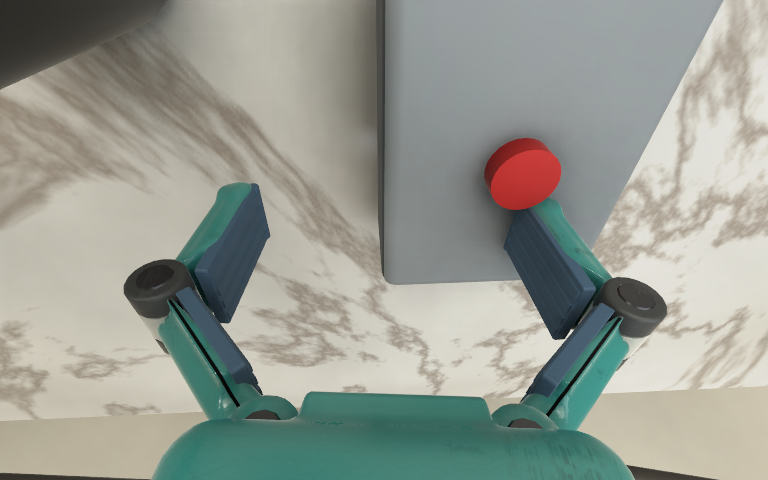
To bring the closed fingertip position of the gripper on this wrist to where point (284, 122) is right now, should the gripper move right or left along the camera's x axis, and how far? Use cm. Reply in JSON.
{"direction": "left", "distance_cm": 4.7}

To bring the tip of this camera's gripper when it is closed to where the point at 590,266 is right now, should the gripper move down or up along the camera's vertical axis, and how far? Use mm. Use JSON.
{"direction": "down", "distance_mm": 18}

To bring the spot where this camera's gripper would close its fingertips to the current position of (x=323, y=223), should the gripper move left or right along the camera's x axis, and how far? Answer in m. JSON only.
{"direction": "left", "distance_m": 0.036}

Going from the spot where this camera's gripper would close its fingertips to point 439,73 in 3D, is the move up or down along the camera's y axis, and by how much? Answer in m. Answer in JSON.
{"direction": "up", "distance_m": 0.036}

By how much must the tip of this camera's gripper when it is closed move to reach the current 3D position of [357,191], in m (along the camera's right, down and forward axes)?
(-0.017, -0.015, 0.045)

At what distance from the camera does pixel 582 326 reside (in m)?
0.085

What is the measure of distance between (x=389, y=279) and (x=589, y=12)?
110 mm

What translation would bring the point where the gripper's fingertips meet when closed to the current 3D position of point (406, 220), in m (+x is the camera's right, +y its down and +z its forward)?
(0.005, 0.003, -0.005)

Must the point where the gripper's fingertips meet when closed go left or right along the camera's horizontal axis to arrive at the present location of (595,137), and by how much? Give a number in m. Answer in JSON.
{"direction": "right", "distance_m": 0.064}

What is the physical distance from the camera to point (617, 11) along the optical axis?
0.297ft

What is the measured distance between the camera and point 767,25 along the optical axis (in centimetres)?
14.0

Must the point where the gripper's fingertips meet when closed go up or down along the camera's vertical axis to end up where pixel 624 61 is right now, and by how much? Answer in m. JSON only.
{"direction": "up", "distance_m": 0.039}

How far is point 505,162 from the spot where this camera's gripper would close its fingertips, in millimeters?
46

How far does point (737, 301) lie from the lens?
0.262 metres

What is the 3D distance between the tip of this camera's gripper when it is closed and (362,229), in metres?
0.063

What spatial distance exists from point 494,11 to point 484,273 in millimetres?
97

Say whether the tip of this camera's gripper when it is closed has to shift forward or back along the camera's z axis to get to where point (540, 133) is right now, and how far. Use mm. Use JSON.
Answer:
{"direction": "back", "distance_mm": 25}

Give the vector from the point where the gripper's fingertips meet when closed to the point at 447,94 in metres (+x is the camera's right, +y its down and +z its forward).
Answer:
(0.015, -0.032, -0.034)

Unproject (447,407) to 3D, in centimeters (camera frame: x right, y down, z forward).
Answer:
(1.1, 2.8, 6.0)

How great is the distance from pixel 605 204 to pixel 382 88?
92mm
